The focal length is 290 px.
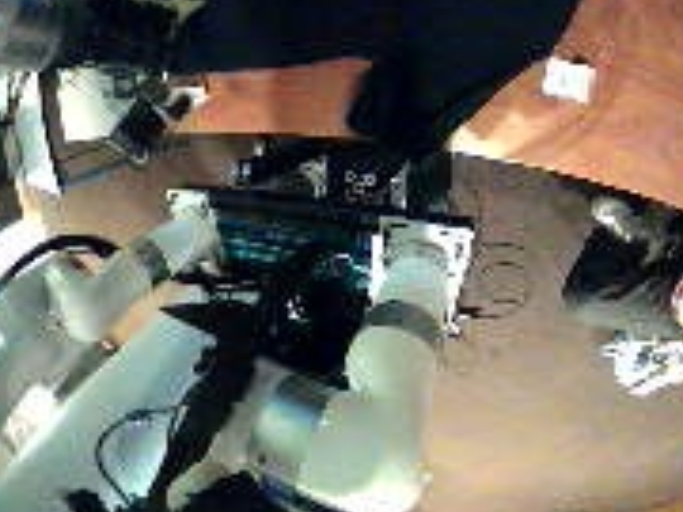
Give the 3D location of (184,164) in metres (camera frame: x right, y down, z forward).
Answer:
(-0.918, -0.516, 1.501)

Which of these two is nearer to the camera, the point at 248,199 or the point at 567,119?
the point at 567,119

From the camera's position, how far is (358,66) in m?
0.27

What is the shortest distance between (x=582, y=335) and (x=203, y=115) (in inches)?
63.80

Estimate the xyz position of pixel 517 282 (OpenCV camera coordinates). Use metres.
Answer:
(0.740, 0.119, 1.077)

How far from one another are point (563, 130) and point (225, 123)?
416mm

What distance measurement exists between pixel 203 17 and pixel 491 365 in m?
1.71

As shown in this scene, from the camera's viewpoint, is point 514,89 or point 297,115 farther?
point 297,115

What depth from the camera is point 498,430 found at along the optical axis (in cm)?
161.1

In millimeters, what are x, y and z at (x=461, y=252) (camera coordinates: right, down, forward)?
(164, -4, 374)

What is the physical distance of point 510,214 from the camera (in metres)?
0.96

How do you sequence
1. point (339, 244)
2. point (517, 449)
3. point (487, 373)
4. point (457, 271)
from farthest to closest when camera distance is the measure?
point (517, 449) → point (487, 373) → point (339, 244) → point (457, 271)

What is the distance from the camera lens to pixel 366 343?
267mm

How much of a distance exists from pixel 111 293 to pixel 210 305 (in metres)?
0.22

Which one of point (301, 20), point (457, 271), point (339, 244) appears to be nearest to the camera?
point (301, 20)

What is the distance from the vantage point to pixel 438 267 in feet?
1.24

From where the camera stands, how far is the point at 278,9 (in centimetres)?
25.5

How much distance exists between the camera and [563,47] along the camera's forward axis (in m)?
0.18

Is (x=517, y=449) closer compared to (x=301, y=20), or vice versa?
(x=301, y=20)

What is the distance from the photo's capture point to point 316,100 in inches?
11.98

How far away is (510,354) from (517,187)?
0.87 meters

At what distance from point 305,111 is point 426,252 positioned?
244mm

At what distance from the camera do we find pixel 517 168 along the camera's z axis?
0.87m
